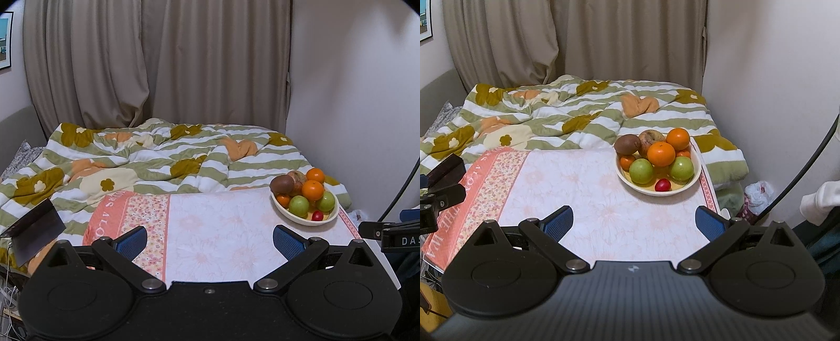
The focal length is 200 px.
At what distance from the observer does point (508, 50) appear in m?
1.095

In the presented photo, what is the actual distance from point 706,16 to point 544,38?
1169 millimetres

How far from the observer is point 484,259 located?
48 mm

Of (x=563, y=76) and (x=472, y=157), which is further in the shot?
(x=563, y=76)

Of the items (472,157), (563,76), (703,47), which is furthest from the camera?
(563,76)

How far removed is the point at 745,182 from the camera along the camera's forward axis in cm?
91.9

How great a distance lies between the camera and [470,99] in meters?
0.927

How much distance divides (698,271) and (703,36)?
1508 millimetres

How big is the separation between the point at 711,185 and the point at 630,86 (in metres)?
1.046

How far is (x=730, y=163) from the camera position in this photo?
0.621m

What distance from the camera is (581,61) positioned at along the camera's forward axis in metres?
1.356

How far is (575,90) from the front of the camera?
1201 millimetres

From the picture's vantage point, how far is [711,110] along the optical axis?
4.247ft

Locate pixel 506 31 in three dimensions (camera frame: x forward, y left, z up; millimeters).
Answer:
(981, 942, 981)

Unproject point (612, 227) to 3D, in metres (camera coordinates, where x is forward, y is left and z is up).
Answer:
(0.353, 0.038, -0.123)

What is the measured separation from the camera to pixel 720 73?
1066 mm

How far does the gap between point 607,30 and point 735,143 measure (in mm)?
1176

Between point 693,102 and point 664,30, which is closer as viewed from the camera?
point 693,102

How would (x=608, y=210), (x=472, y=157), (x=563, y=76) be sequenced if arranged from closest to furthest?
(x=608, y=210) < (x=472, y=157) < (x=563, y=76)

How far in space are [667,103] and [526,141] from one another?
792mm

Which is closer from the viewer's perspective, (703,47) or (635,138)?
(635,138)

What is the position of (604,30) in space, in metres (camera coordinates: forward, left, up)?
(1.194, 0.208, 0.974)

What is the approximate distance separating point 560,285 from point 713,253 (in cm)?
5.4
